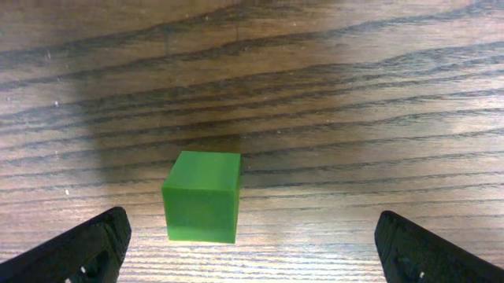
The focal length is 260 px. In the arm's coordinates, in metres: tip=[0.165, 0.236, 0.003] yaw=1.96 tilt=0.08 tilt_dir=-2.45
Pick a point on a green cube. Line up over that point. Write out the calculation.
Green cube: at (201, 196)
Where the gripper would land: (253, 191)
Offset right in the image ≈ -0.017 m
Offset up in the image ≈ 0.017 m
Image right, in the arm's axes = (cos(yaw), sin(yaw)) = (cos(1.96), sin(1.96)) = (-0.379, 0.925)
Image up, in the arm's axes = (-sin(yaw), cos(yaw)) = (-0.925, -0.379)
Move = offset right * image right + offset up * image up = -0.017 * (-0.379, 0.925) + 0.017 * (-0.925, -0.379) = (-0.009, -0.022) m
Goal = tip + move = (0.165, 0.236) + (-0.009, -0.022) = (0.156, 0.214) m
Distance to move = sqrt((-0.009)^2 + (-0.022)^2) = 0.024 m
Lined up to begin with (within 0.02 m)? 0.024 >= 0.02, so no
